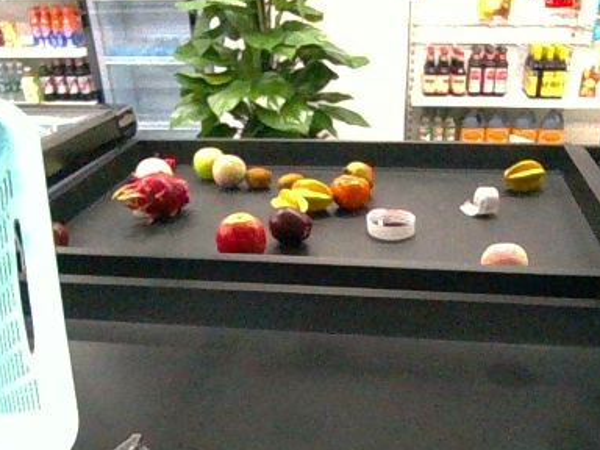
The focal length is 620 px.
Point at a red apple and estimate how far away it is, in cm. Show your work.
Position in the image: (239, 232)
Opposite edges: (216, 232), (264, 232)
Size in the image = 264 - 216 = 48 px
Real size ≈ 8.9 cm
Depth = focal length · real size / size in the image = 620 · 8.9 / 48 = 115.0 cm
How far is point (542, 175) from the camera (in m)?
1.574
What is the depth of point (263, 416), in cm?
78.8
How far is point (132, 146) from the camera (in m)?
1.603
